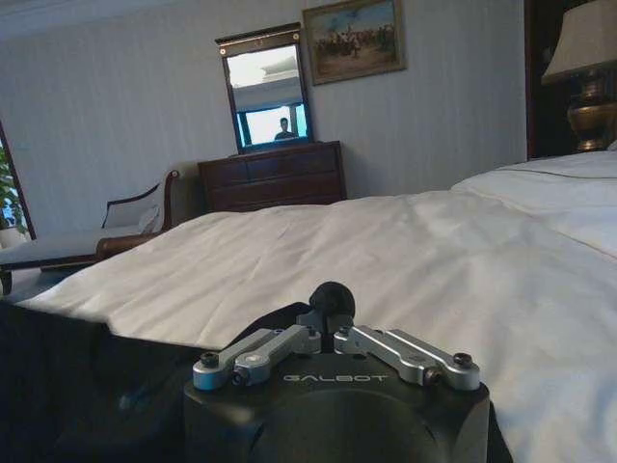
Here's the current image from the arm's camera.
<question>Please determine how far apart the surface at (x=163, y=78) and the surface at (x=179, y=144) are. Give it in m.</question>
<answer>0.59 m</answer>
<question>From the surface at (x=37, y=65), how far is the surface at (x=92, y=83)? Give it in m.</question>
<answer>0.55 m</answer>
<question>how far away is the surface at (x=228, y=162) from the surface at (x=368, y=75)
Give it in m.</question>
<answer>1.40 m</answer>
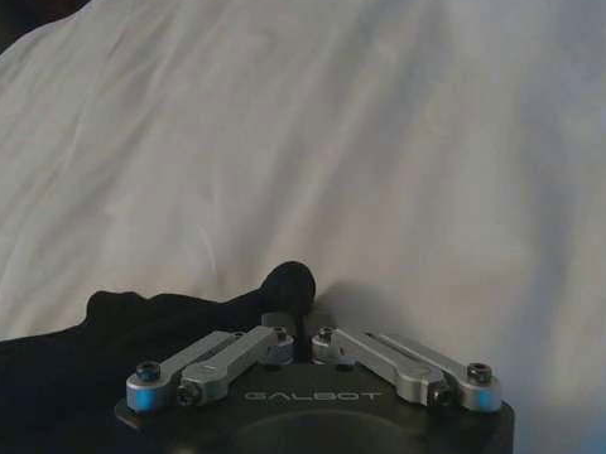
<question>Please determine how far apart the surface at (x=106, y=296) and the surface at (x=171, y=213) are. Give it in m.</question>
<answer>0.07 m</answer>
<question>From the surface at (x=172, y=35), how far is the surface at (x=432, y=20)? Give it in m.</question>
<answer>0.39 m</answer>
<question>how far away is the surface at (x=592, y=236) from the surface at (x=330, y=159)
Give it in m.</question>
<answer>0.14 m</answer>
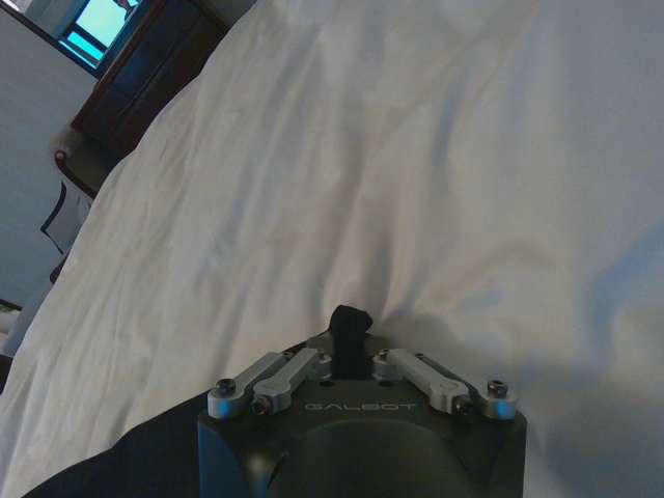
<question>Please determine how far apart the surface at (x=544, y=414) and the surface at (x=38, y=172) are. Give it in m.</question>
<answer>3.91 m</answer>
<question>From the surface at (x=42, y=223), how far is the surface at (x=42, y=184)? Give it in m.</question>
<answer>0.37 m</answer>
<question>how far away is the surface at (x=542, y=463) from the surface at (x=448, y=184)
Give it in m.</question>
<answer>0.14 m</answer>
